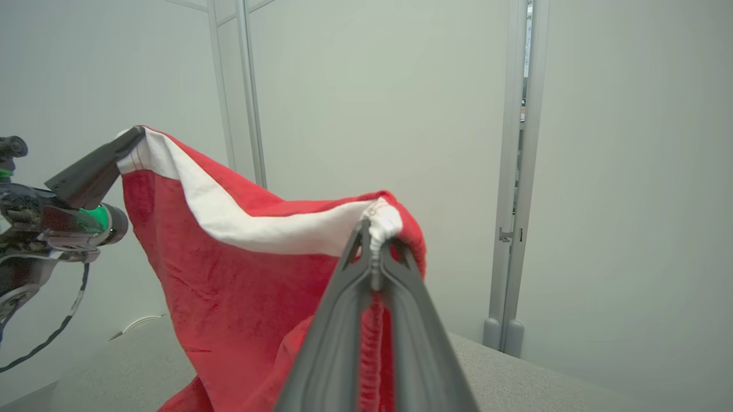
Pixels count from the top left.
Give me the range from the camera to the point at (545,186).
62.8 centimetres
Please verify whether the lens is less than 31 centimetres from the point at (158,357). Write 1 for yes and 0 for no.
0
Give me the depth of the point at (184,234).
22.8 centimetres
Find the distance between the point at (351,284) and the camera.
7.3 centimetres
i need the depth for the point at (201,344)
22.7 centimetres
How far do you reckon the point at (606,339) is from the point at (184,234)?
84.9 centimetres
